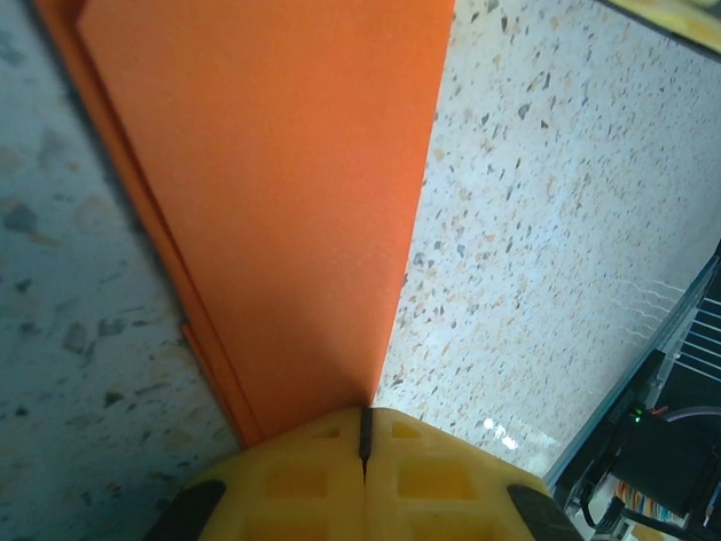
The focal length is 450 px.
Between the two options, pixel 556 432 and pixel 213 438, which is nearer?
pixel 213 438

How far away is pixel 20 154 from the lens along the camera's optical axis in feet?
0.128

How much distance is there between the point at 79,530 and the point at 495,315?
10.4 cm

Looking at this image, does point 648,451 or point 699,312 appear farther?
point 699,312

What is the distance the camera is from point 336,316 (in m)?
0.075

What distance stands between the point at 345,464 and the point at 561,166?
0.096 m

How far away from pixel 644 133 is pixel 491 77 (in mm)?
111

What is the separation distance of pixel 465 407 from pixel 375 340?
6.6 centimetres

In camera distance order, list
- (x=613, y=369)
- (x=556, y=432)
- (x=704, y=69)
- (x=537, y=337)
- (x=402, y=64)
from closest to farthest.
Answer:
(x=402, y=64), (x=537, y=337), (x=704, y=69), (x=556, y=432), (x=613, y=369)

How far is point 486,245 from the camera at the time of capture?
0.107m

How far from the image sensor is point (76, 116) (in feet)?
0.134

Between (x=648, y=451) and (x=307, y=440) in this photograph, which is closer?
(x=307, y=440)

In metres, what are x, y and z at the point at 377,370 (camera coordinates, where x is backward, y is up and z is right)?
(-0.090, -0.020, 0.003)

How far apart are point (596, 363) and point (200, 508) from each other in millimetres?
255

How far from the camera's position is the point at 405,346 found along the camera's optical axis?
98 mm

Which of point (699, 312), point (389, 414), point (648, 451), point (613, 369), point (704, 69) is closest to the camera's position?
point (389, 414)

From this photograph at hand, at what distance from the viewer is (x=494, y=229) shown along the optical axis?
0.350 feet

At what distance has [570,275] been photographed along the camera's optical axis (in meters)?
0.161

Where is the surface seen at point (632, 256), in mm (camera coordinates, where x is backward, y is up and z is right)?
(-219, 7, 134)

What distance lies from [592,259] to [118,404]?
0.557ft

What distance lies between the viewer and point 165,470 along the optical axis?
0.064 m

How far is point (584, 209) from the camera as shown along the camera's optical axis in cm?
14.5

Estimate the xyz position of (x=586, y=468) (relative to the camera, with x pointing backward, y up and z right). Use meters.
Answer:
(-0.325, -0.145, 0.165)
